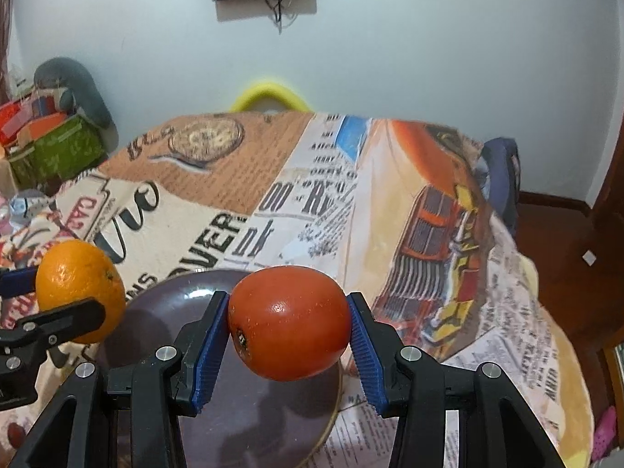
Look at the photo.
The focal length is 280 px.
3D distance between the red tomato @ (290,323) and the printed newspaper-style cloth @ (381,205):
25 centimeters
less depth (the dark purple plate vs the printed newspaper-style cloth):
the dark purple plate
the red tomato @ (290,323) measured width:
4 centimeters
